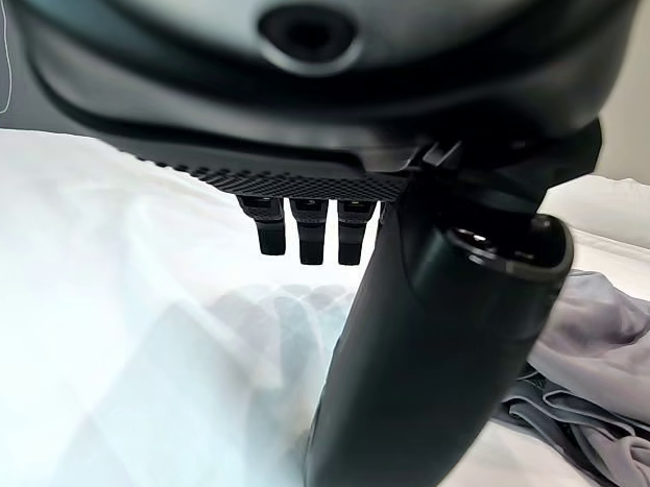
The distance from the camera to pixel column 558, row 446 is 14.2 centimeters.
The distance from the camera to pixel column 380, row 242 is 7.0 centimeters.
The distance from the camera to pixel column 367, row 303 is 7.1 centimeters.
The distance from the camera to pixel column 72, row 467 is 10.9 centimeters.
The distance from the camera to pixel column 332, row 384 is 8.5 centimeters.
